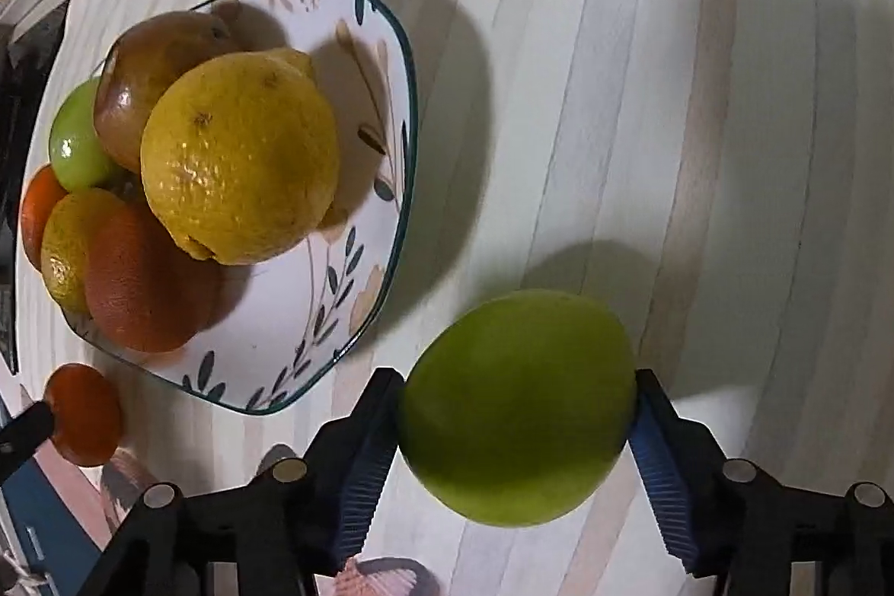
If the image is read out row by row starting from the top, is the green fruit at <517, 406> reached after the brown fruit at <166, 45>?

yes

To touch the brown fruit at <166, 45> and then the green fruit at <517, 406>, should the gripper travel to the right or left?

right

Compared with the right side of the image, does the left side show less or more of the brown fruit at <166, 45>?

more

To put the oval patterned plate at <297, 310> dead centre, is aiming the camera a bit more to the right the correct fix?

no

